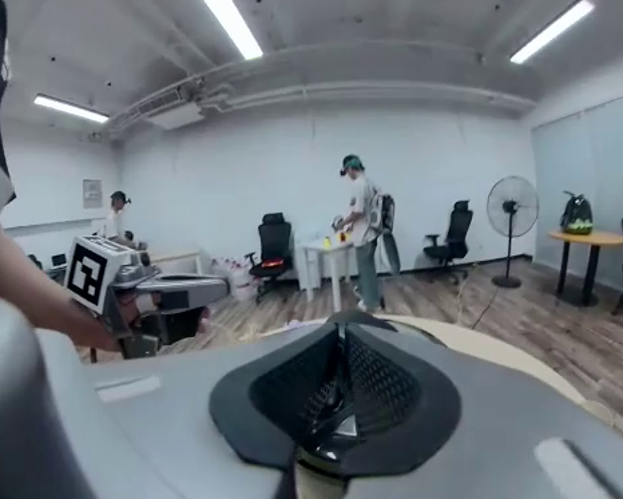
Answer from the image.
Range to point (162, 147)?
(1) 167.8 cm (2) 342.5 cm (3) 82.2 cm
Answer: 2
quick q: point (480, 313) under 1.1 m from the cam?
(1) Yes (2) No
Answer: 2
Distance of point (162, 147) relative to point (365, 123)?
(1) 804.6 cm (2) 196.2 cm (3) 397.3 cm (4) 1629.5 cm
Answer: 3
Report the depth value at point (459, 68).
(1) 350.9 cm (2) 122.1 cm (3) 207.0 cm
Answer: 3
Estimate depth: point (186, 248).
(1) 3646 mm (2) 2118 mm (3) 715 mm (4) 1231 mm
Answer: 1
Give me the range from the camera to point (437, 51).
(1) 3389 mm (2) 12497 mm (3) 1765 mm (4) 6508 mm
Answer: 3
